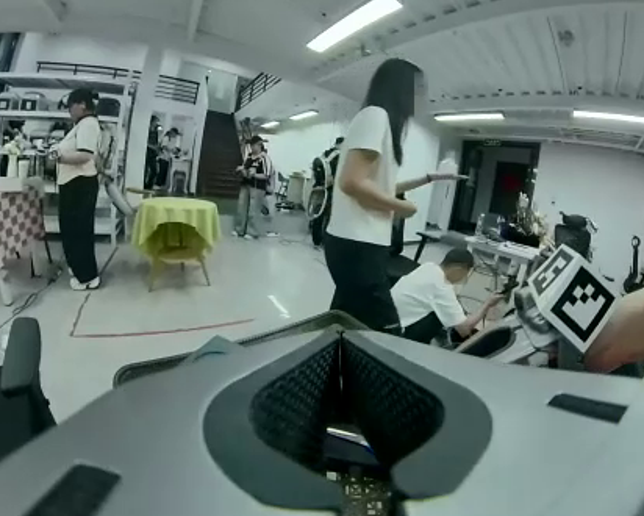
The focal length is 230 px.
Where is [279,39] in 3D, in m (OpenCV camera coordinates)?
(-0.653, -2.844, 2.318)

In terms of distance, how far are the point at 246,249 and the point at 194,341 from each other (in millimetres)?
1792

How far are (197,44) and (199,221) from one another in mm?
2742

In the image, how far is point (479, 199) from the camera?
4320mm

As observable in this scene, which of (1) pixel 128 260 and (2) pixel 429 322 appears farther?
(1) pixel 128 260

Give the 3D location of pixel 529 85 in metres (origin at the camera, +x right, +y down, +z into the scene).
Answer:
(2.798, -2.233, 1.935)

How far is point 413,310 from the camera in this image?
1421 millimetres

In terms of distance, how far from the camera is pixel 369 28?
1826mm

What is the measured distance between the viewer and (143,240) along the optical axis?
1.518 m

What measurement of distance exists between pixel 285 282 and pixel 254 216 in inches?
65.11

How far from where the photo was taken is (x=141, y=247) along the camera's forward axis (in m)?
1.601

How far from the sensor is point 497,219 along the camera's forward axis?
7.157ft

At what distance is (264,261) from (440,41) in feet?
10.812

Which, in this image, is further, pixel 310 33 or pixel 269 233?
pixel 269 233

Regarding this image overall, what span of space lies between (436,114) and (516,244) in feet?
8.617

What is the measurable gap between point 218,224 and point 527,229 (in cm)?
350.2

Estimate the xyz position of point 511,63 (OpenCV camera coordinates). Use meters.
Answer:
(2.236, -2.221, 1.663)

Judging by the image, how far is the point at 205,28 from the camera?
6.866 feet

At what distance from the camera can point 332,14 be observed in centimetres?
167.2

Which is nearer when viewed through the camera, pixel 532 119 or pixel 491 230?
pixel 491 230

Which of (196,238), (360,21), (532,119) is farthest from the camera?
(532,119)

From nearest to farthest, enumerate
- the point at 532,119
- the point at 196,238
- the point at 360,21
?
1. the point at 360,21
2. the point at 196,238
3. the point at 532,119

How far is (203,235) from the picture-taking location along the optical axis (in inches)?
67.55
